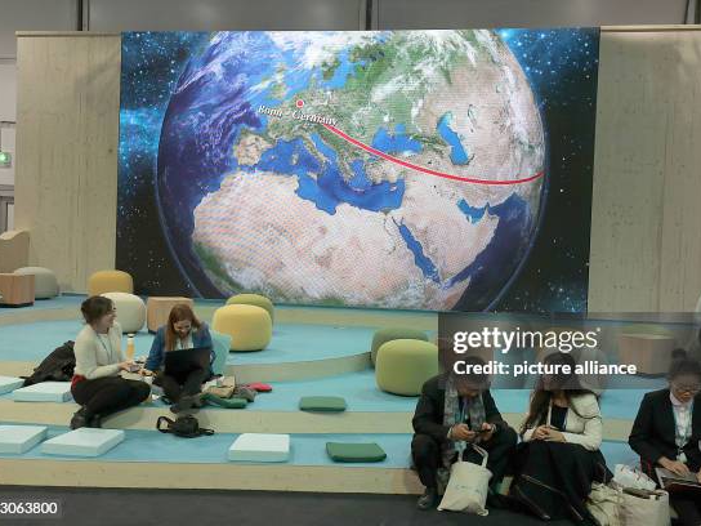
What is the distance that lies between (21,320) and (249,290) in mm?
3292

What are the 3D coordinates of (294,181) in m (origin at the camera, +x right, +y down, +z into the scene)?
(-0.88, -1.29, 10.91)

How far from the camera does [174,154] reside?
1124 cm

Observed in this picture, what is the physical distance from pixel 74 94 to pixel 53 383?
7204 millimetres

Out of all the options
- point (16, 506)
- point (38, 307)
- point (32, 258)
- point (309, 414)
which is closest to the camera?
point (16, 506)

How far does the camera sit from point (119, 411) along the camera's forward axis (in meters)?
5.53

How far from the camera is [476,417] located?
4.49m

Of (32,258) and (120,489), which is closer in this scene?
(120,489)

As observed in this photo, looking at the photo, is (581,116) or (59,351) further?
(581,116)

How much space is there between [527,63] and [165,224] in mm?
6228

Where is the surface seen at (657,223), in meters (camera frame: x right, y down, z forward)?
(4.64, -0.59, 10.31)

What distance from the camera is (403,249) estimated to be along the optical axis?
10.6 metres

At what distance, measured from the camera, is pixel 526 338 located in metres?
3.84

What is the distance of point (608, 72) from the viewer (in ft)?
33.8

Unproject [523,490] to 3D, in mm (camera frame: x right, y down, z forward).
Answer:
(1096, 1439, 4342)

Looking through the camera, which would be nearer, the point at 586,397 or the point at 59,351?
the point at 586,397

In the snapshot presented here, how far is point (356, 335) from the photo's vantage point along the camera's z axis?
31.3 feet

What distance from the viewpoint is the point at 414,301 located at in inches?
422

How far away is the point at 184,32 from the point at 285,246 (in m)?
3.84

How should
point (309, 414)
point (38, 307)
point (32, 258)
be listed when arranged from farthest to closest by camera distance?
point (32, 258)
point (38, 307)
point (309, 414)

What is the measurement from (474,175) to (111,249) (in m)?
6.10

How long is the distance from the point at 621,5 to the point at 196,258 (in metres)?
7.99

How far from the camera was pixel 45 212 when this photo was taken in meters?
11.9
